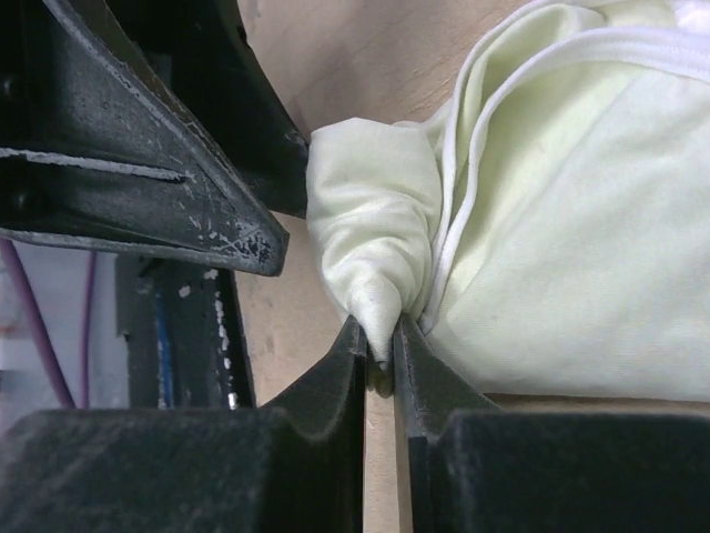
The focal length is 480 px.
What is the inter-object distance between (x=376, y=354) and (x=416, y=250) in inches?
1.29

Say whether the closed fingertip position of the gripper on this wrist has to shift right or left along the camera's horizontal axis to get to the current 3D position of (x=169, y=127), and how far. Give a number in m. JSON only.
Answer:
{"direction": "left", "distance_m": 0.056}

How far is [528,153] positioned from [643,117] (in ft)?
0.097

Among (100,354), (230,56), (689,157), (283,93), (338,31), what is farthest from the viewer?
(100,354)

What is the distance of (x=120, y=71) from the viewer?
12.3 centimetres

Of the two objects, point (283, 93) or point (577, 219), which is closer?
point (577, 219)

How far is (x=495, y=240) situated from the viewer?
0.411ft

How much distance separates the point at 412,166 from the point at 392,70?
6.7 centimetres

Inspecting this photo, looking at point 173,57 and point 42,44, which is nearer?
point 42,44

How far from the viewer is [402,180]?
141 millimetres

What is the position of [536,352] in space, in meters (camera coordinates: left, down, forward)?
(-0.042, 0.020, 0.109)

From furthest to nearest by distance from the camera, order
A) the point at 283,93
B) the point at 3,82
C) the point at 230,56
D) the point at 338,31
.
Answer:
the point at 283,93, the point at 338,31, the point at 230,56, the point at 3,82

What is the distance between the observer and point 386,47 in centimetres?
19.3

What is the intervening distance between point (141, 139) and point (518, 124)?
0.100m

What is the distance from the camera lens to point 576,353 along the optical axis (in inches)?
4.06

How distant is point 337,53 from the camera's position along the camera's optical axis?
0.716ft

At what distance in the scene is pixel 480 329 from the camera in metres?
0.119

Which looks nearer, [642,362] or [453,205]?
[642,362]

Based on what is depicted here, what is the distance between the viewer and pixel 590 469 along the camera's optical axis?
3.0cm

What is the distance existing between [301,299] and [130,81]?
0.108 m

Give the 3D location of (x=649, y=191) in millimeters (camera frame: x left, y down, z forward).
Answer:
(-62, -16, 97)

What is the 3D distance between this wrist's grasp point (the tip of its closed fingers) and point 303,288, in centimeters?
6.6

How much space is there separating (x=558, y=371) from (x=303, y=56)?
198 mm

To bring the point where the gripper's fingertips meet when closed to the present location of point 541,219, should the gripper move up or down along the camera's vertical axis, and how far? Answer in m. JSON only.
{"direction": "up", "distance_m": 0.029}

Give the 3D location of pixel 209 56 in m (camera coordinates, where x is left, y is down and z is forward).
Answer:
(0.054, -0.078, 0.183)

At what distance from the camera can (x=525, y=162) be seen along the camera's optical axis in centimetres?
12.5

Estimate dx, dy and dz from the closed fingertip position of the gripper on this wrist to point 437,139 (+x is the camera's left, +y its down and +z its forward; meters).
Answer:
(-0.018, -0.058, 0.003)
